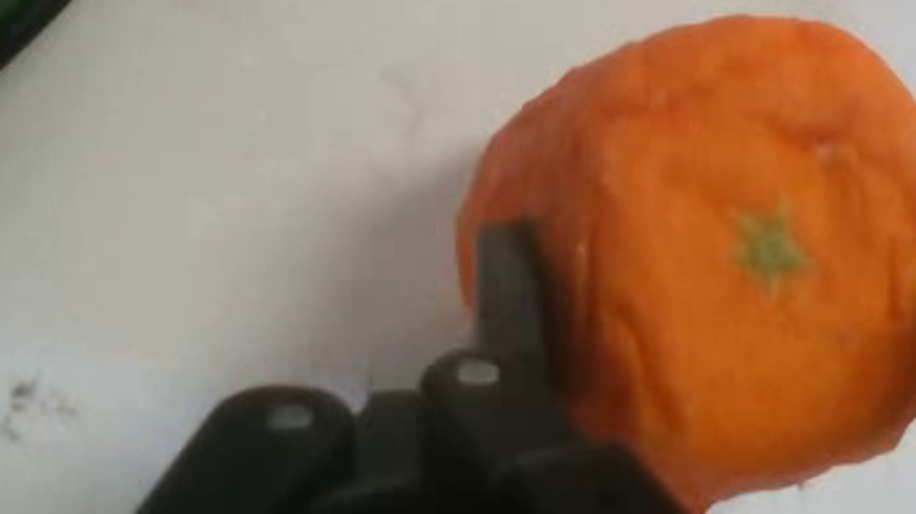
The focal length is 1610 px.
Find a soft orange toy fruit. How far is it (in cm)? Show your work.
Position in the image: (730, 182)
Opposite edges: (642, 43), (788, 483)
Size in the image = sqrt((788 - 642)**2 + (483 - 43)**2) = 464 px
True size ~ 5.0 cm
Depth = focal length * true size / size in the image = 1610 * 5.0 / 464 = 17.3 cm
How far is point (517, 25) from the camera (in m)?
0.27
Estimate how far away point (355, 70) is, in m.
0.26
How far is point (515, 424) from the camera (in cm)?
12.5
